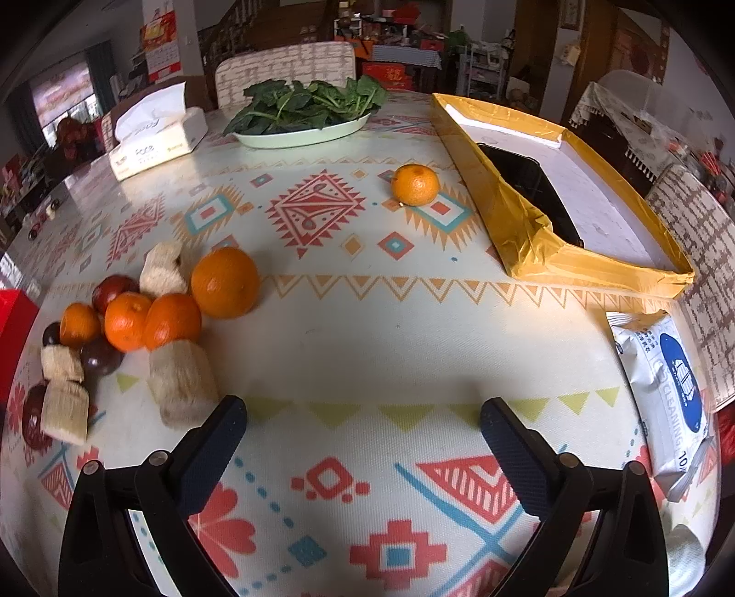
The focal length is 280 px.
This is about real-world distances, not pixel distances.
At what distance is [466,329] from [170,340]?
0.142 metres

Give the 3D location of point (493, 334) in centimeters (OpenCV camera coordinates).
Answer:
(6.7, 0.9, 13.5)

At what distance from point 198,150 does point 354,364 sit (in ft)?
1.200

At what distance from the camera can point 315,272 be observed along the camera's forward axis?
0.157 m

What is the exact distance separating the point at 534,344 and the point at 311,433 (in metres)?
0.120

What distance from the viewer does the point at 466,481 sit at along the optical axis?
96 millimetres

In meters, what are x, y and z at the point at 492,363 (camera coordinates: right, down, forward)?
(0.063, 0.023, 0.126)

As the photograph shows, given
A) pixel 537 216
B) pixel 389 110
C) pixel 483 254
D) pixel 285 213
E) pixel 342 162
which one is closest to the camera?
pixel 537 216

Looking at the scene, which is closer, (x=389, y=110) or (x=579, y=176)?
(x=579, y=176)

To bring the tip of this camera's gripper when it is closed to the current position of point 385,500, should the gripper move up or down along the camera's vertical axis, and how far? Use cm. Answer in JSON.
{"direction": "down", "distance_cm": 3.6}

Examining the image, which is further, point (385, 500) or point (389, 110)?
point (389, 110)

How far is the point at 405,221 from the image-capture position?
182 millimetres

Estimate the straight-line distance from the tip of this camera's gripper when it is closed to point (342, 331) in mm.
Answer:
32

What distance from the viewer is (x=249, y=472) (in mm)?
98

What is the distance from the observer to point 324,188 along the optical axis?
207 millimetres

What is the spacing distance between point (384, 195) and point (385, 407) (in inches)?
6.15

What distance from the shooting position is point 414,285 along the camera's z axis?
152 mm

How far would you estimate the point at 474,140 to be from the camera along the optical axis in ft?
0.910

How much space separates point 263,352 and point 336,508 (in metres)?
0.078

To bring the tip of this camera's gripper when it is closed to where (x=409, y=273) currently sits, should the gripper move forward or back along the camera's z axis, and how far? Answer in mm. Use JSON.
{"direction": "forward", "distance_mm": 27}

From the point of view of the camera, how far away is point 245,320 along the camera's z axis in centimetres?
13.9

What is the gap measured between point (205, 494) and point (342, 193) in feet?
0.676

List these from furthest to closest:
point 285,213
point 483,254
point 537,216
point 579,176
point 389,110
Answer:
point 389,110 > point 579,176 > point 285,213 > point 483,254 > point 537,216

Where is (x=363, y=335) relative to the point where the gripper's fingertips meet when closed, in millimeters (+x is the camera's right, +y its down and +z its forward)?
(-1, -27, 5)

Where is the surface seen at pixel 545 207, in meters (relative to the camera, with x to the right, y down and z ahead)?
(0.147, -0.089, 0.180)

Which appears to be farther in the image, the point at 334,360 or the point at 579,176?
the point at 579,176

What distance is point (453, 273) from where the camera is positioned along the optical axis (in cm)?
15.7
